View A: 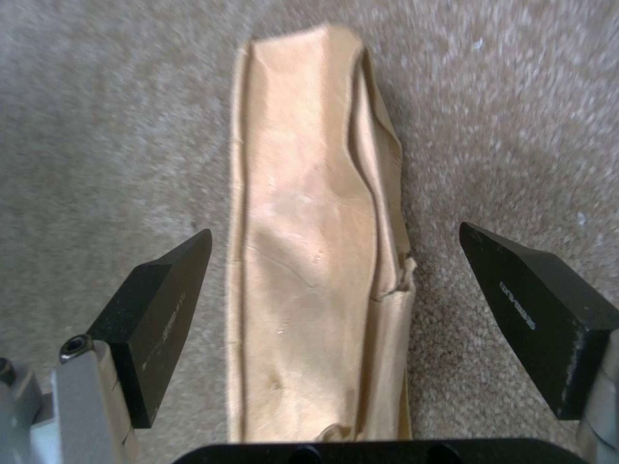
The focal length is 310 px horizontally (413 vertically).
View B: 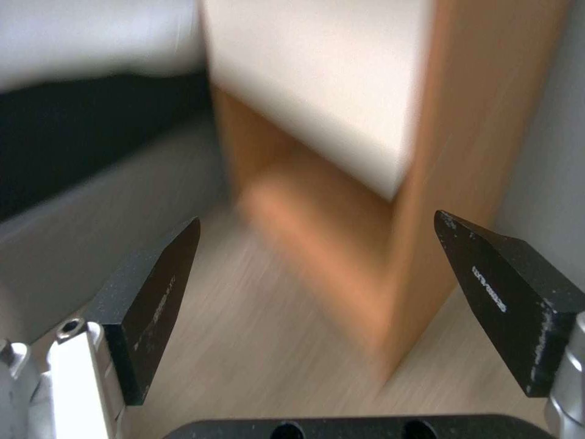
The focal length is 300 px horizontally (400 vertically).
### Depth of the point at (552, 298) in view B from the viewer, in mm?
76

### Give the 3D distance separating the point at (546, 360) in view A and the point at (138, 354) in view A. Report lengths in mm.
106

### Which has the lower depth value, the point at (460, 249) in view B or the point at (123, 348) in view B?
point at (123, 348) in view B

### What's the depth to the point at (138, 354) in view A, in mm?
77

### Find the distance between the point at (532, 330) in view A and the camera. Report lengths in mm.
88

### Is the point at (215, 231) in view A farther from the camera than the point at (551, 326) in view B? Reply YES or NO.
YES

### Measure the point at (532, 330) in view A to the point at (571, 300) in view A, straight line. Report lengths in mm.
13

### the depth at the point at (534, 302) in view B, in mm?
78

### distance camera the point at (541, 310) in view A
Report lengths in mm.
84

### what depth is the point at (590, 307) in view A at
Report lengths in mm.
76

